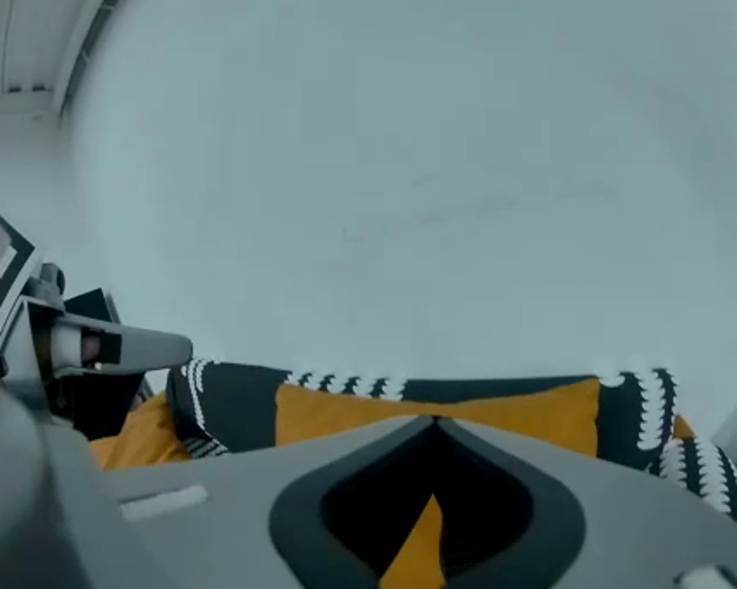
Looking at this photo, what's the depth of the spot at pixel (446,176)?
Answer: 36.3 cm.
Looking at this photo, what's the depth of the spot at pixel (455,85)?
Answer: 31.1 cm.
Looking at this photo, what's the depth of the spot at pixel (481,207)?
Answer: 35.3 cm.
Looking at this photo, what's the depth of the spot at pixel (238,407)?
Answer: 71.2 cm.
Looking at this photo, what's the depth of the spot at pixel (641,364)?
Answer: 28.2 cm.
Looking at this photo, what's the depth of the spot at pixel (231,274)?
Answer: 67.3 cm.
